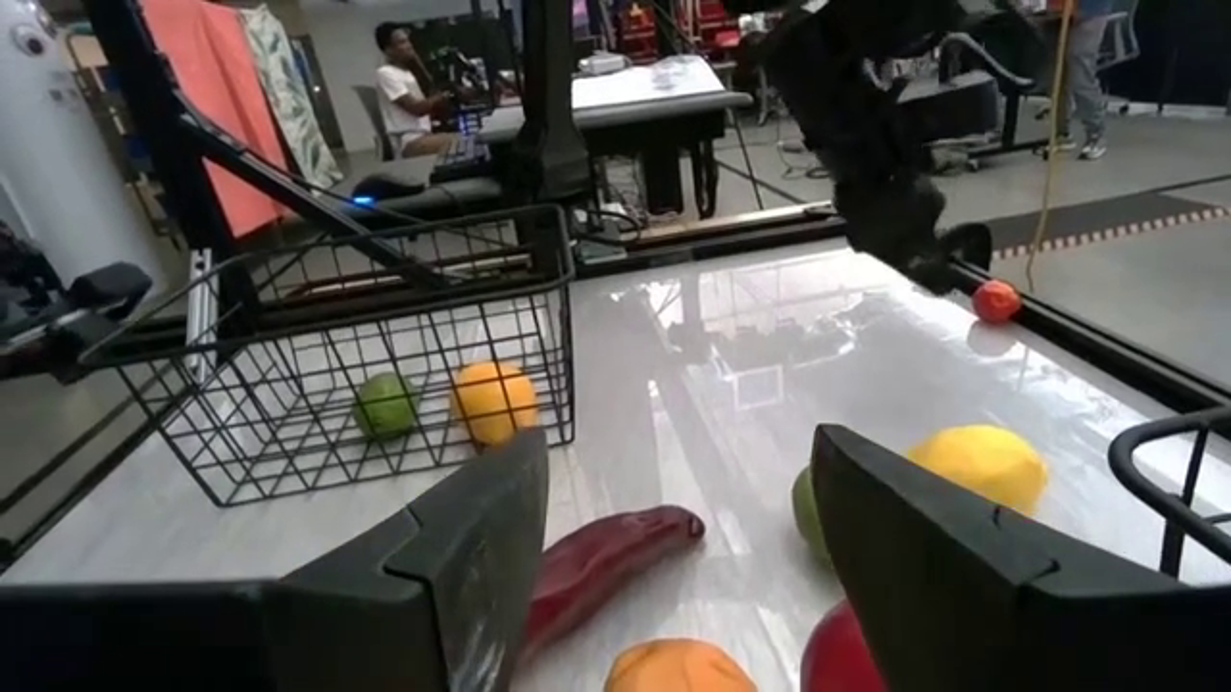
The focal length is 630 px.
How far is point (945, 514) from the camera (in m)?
0.072
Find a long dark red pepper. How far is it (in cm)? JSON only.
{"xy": [604, 554], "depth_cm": 28.3}
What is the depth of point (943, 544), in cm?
6.8
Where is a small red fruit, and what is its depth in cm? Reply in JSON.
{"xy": [997, 300], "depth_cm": 48.6}
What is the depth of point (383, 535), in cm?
6.7
